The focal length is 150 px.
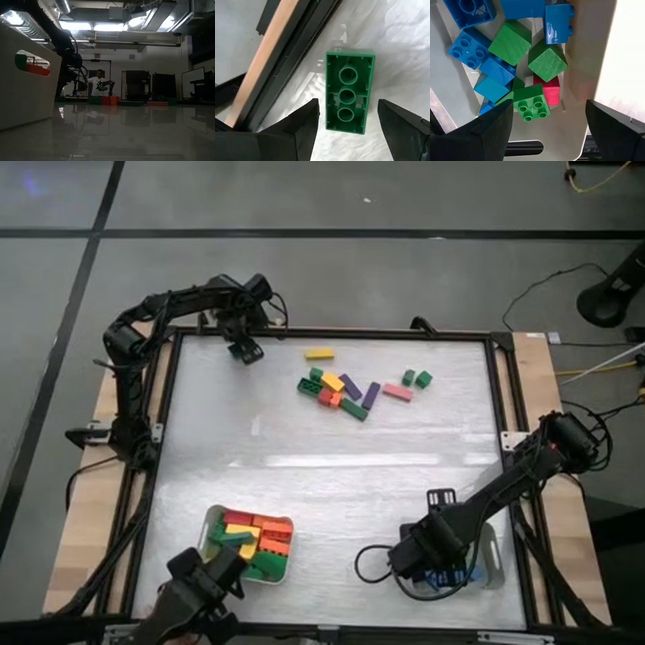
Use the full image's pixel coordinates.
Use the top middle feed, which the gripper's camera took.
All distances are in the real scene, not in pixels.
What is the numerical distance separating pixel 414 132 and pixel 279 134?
2.30 inches

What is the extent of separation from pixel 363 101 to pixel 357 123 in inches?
0.81

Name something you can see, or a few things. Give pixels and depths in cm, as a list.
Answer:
- long green block (349, 91): 11.3 cm

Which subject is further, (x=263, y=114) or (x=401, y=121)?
(x=263, y=114)

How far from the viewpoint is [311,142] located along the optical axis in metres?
0.085

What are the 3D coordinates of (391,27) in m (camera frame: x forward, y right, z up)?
(0.104, 0.051, 0.039)

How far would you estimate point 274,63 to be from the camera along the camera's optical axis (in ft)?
0.396

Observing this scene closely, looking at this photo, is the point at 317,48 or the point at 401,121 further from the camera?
the point at 317,48

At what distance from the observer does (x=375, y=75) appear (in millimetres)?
121

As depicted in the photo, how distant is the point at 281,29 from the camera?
0.370ft

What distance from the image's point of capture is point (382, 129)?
0.309 feet

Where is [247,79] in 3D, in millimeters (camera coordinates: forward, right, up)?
(144, -72, 1)

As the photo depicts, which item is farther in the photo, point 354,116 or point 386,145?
point 386,145

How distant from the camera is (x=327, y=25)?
114 mm

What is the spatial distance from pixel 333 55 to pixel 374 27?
37 mm

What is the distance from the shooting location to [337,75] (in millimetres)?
112

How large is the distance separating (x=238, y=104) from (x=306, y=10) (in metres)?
0.120

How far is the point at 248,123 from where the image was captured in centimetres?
15.7
